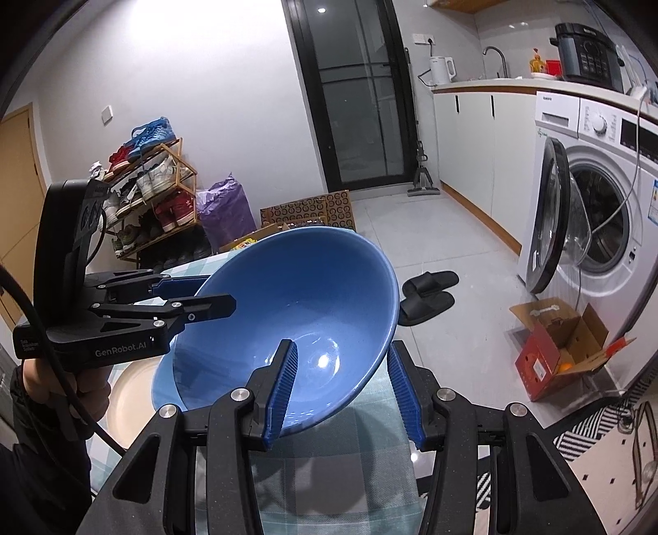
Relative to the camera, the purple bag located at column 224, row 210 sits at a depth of 39.9 in.
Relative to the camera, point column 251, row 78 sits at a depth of 34.2 in.
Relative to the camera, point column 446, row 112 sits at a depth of 53.5 in.
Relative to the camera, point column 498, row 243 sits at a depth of 48.4 in.
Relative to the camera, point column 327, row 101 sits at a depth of 58.8 in.
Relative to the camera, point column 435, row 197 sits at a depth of 71.7 in.
